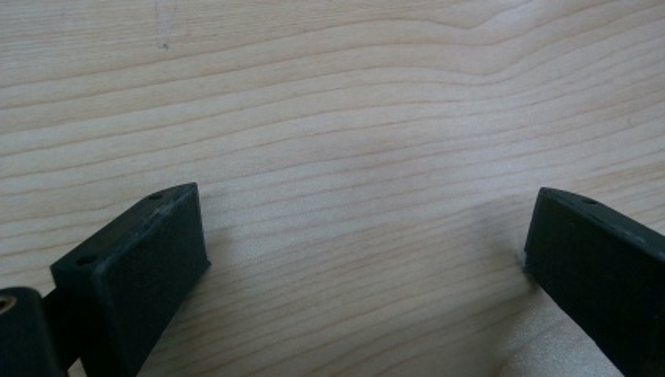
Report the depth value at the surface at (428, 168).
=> 11.0 cm
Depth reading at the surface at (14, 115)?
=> 11.8 cm
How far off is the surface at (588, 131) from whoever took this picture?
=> 11.6 cm
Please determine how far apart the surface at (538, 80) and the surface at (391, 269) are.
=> 9.2 cm
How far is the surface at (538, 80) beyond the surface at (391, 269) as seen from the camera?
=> 2.9 cm
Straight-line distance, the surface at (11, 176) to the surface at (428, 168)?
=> 13.4 cm
